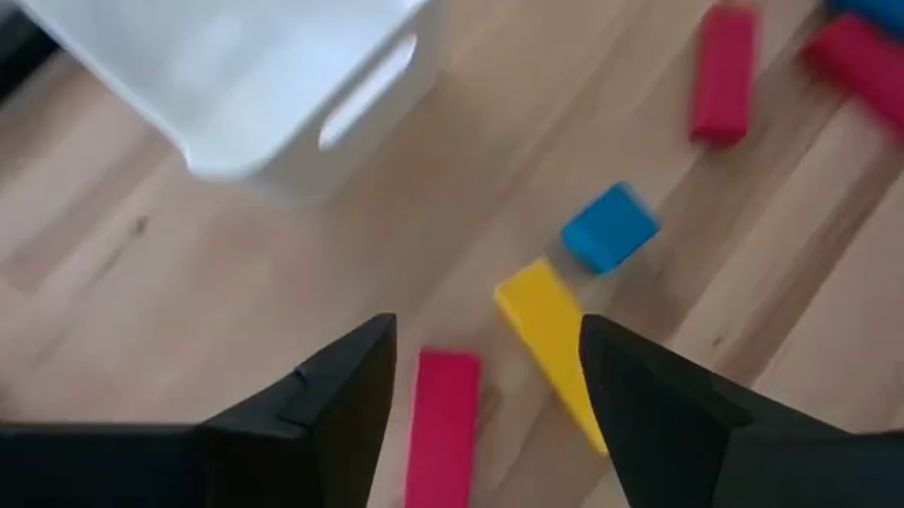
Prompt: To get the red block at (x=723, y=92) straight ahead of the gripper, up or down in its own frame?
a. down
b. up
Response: b

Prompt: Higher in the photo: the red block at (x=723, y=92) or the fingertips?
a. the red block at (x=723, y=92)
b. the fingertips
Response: a

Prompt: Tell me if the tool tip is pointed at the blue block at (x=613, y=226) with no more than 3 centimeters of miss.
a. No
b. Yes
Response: a

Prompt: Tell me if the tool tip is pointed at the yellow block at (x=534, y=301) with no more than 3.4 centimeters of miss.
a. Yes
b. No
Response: b

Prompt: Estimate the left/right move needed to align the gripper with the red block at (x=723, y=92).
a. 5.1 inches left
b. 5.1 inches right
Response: b

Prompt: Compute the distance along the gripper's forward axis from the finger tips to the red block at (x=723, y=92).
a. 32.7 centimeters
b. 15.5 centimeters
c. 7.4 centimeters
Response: b

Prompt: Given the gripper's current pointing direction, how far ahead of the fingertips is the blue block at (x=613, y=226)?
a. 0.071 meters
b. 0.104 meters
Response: b

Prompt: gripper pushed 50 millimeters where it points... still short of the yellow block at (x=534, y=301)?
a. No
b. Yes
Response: b

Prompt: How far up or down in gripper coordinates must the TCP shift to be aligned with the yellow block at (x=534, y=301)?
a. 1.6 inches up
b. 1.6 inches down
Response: b

